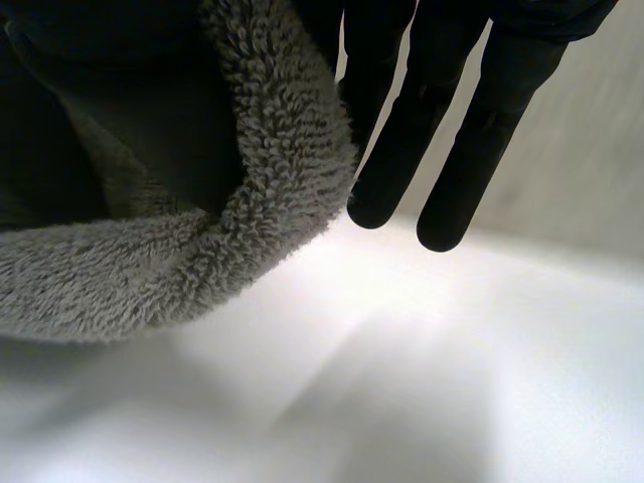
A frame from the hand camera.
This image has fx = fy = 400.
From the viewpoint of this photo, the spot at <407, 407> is 23.0 centimeters away.
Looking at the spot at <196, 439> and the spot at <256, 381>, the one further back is the spot at <256, 381>.
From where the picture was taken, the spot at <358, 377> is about 25.0 centimeters away.
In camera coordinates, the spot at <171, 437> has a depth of 18.8 centimeters.
